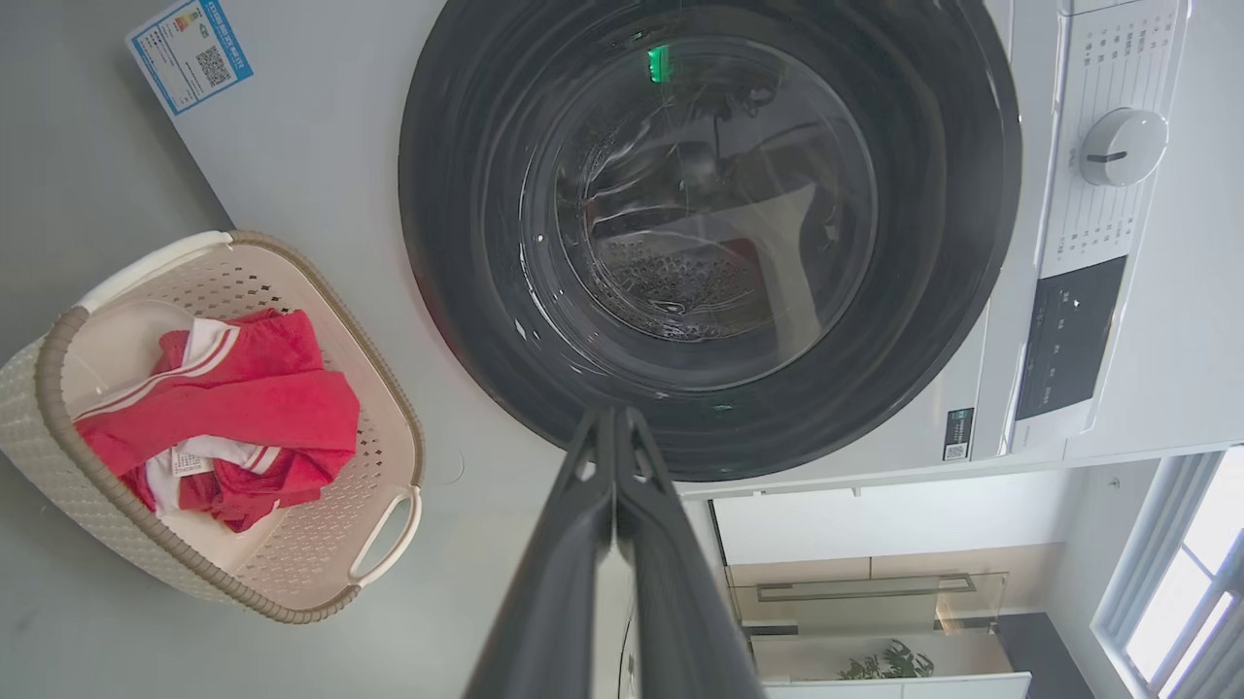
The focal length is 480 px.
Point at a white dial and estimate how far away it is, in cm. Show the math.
Position in the image: (1123, 146)
Edge pixels: (1120, 186), (1126, 108)
Span in pixels = sqrt((1126 - 1120)**2 + (186 - 108)**2) = 78 px
Physical span ~ 4.6 cm
Distance from the camera = focal length * physical span / span in pixels = 480 * 4.6 / 78 = 28.3 cm
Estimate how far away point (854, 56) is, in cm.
30.9
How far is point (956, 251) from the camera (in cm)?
32.0
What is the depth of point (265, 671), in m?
0.438
